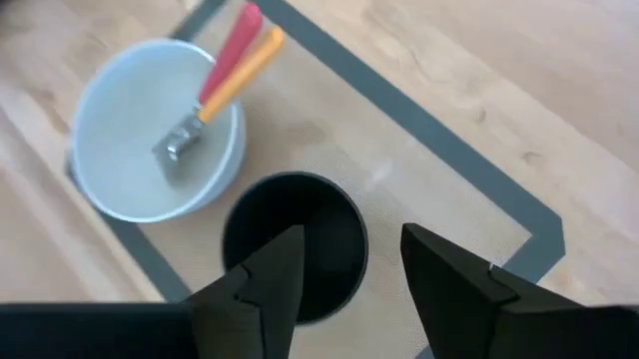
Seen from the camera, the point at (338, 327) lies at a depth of 280 mm.
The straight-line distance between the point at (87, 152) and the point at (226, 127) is 118 mm.
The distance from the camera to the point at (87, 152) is 270 mm.
